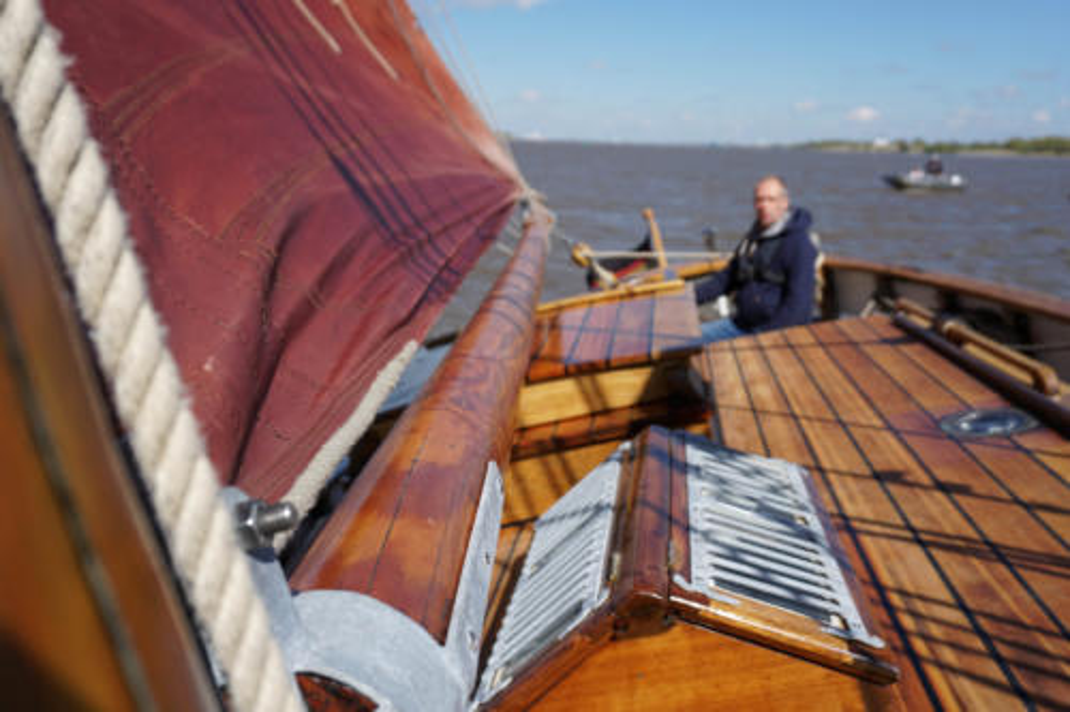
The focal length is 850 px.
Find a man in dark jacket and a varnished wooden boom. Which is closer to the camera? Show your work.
Man in dark jacket: at (767, 268), depth ≈ 472.6 cm
Varnished wooden boom: at (437, 462), depth ≈ 208.0 cm
Comparison: 208.0 < 472.6
Closer to the camera: varnished wooden boom
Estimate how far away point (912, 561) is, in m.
2.487
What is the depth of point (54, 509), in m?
1.154
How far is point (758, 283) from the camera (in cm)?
476.1
